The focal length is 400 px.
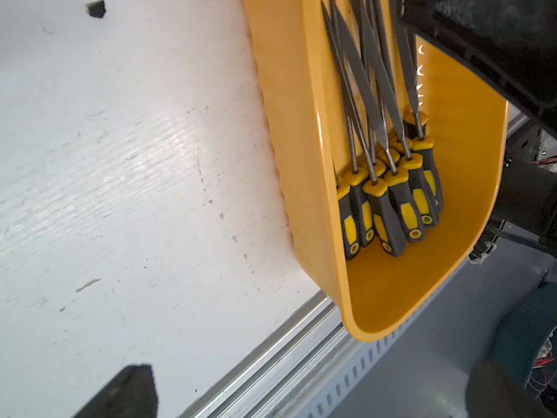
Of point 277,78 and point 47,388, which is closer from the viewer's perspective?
point 277,78

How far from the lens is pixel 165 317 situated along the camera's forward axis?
23.7cm

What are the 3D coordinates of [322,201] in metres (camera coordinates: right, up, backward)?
(0.021, 0.004, -0.185)

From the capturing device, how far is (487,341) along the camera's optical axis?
62.0cm

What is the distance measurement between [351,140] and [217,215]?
0.321ft

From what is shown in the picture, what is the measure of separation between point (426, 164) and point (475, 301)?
1.061 feet

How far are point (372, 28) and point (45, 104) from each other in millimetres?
176

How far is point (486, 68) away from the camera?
14.0 centimetres

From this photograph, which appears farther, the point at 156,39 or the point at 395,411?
the point at 395,411

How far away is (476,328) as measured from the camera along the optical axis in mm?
564

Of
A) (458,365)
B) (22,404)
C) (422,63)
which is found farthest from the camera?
(458,365)

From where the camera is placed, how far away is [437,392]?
56.1 cm

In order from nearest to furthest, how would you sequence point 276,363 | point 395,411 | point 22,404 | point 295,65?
point 295,65 → point 22,404 → point 276,363 → point 395,411

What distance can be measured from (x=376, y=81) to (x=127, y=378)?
21.7cm

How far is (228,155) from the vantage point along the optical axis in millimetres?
217

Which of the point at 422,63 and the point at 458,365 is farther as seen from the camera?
the point at 458,365

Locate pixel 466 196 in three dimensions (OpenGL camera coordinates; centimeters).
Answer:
(14.2, 1.0, -29.1)

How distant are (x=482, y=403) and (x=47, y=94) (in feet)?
0.56

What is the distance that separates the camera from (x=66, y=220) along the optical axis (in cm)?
18.3

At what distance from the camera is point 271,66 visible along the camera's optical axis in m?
0.18

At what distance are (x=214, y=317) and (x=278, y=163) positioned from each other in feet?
0.33

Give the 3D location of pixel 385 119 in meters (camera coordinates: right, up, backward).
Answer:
(0.076, 0.059, -0.269)

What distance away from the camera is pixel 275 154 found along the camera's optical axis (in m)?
0.22
